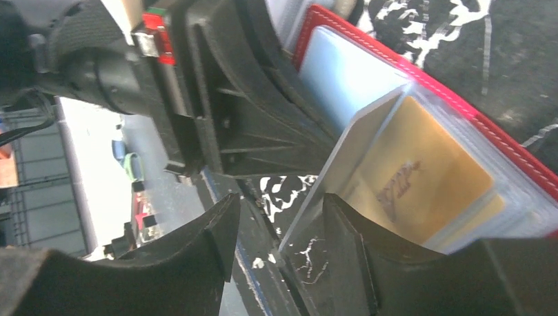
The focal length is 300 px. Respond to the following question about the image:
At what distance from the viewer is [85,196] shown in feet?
7.136

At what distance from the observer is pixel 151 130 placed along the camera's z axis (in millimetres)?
626

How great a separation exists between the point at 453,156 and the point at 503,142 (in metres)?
0.022

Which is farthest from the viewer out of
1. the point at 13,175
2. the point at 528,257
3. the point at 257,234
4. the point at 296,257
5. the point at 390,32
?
the point at 13,175

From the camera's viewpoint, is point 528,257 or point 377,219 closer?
point 528,257

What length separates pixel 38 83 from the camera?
15.7cm

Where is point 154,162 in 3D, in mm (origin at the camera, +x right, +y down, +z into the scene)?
(-274, 10, 659)

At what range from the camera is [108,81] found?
0.151 meters

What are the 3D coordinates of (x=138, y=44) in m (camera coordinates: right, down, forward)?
(-0.053, -0.043, 0.113)

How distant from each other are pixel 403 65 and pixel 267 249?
0.233 m

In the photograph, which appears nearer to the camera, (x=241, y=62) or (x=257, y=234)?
(x=241, y=62)

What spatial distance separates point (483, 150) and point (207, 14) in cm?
11.8

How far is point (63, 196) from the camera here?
212.6cm

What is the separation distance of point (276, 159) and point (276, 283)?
0.189 metres

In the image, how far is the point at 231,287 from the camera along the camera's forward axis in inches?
16.08

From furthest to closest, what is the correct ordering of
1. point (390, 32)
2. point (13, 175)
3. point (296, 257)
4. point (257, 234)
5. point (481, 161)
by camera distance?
1. point (13, 175)
2. point (257, 234)
3. point (296, 257)
4. point (390, 32)
5. point (481, 161)

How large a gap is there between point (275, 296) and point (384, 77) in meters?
0.262

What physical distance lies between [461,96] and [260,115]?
0.094m

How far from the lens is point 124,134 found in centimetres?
90.3

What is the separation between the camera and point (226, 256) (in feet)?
0.366

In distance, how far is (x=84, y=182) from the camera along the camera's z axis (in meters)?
2.220

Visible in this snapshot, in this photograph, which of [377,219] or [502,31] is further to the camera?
[377,219]

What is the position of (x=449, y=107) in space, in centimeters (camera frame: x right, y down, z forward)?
(7.4, -2.2, 12.8)
